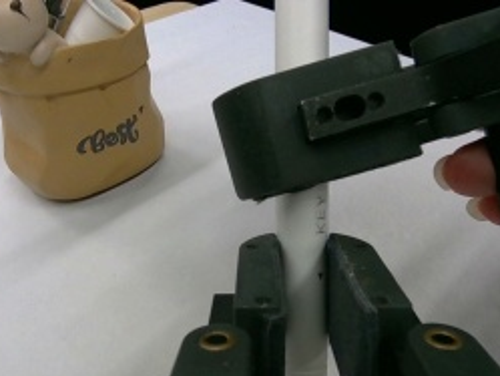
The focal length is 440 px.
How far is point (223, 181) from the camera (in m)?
0.247
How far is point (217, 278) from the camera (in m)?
0.198
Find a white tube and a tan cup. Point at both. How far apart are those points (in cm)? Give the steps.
White tube: at (304, 288), depth ≈ 9.6 cm
Tan cup: at (81, 119), depth ≈ 20.2 cm
Difference across the image ≈ 11.6 cm
Depth difference = 20.2 − 9.6 = 10.6 cm
Total distance = √(difference across the image² + depth difference²) = √(11.6² + 10.6²) = 15.7 cm
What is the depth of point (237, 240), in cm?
21.4
